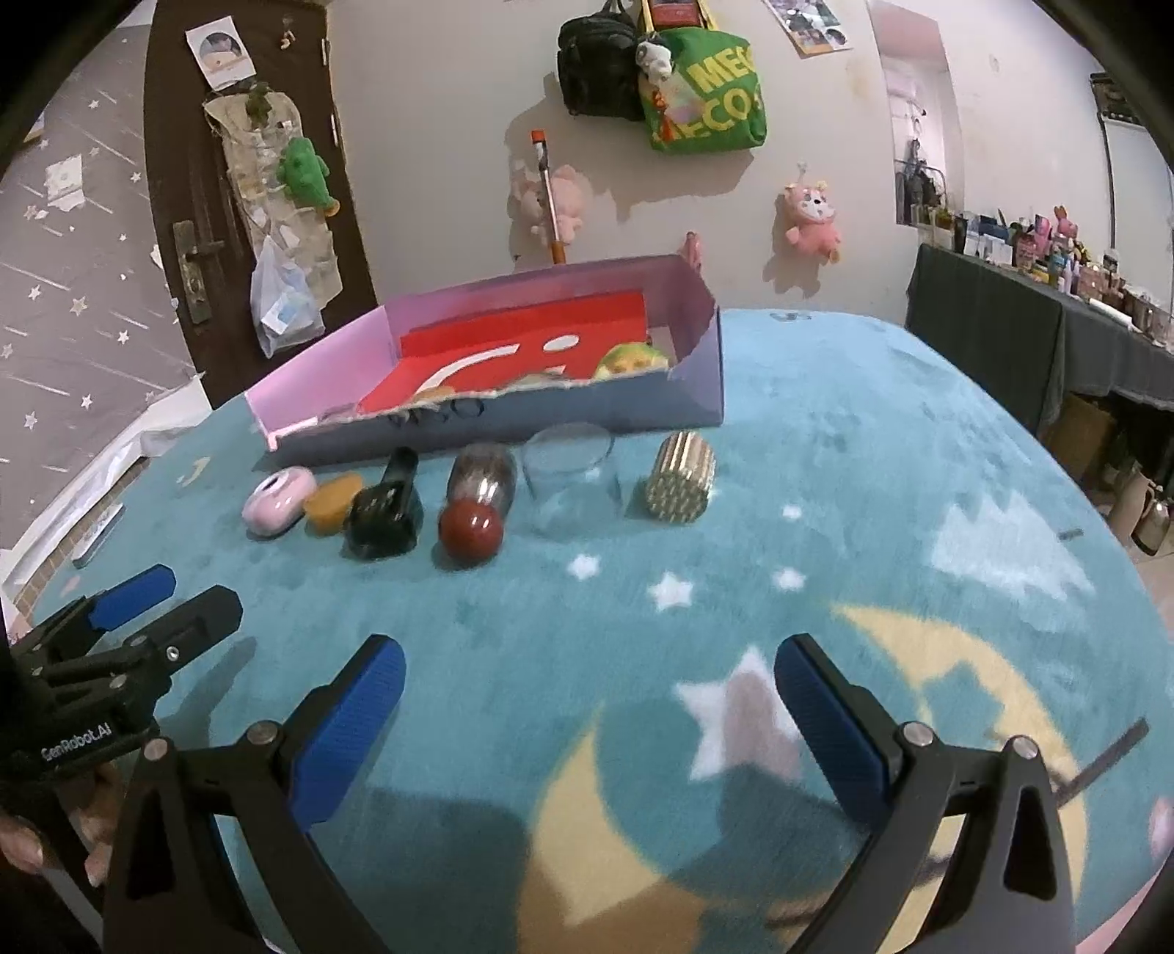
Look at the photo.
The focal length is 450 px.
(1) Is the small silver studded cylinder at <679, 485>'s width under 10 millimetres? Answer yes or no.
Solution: no
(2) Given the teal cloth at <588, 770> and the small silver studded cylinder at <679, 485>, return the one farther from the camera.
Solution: small silver studded cylinder
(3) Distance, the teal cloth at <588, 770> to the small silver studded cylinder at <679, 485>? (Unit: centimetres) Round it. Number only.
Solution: 11
